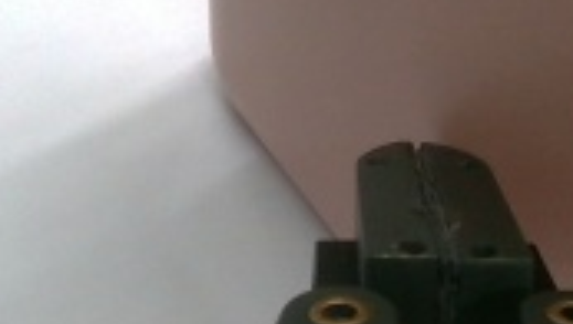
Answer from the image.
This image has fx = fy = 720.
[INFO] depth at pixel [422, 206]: 0.093 m.
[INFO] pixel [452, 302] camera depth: 0.082 m.
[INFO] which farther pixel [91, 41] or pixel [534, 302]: Pixel [91, 41].
